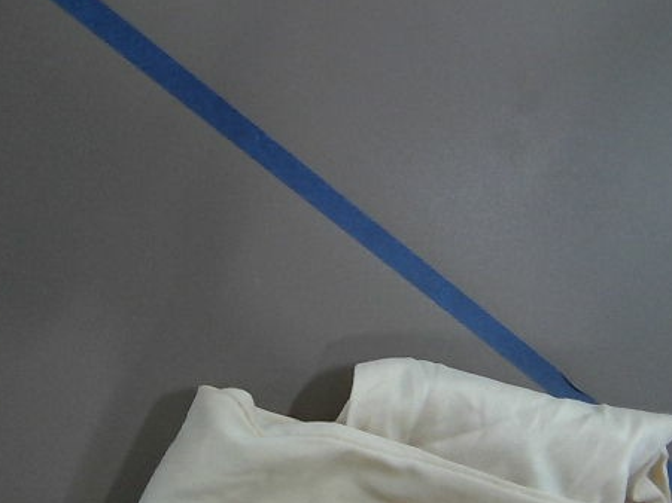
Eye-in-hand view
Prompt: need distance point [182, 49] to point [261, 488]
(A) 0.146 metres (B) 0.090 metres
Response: (A) 0.146 metres

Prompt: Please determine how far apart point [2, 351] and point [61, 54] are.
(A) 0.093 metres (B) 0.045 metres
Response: (A) 0.093 metres

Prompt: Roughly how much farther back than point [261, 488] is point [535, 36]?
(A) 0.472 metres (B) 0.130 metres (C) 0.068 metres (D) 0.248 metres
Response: (C) 0.068 metres

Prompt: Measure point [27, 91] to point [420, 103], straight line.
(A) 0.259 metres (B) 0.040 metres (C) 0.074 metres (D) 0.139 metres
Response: (D) 0.139 metres

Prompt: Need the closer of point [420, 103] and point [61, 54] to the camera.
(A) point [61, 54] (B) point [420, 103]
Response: (A) point [61, 54]

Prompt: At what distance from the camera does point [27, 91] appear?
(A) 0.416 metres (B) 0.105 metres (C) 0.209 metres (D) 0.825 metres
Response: (C) 0.209 metres

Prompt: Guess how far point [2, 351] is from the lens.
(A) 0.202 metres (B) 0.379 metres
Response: (A) 0.202 metres

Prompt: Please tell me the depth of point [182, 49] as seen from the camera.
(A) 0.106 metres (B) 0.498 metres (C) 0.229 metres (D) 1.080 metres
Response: (C) 0.229 metres

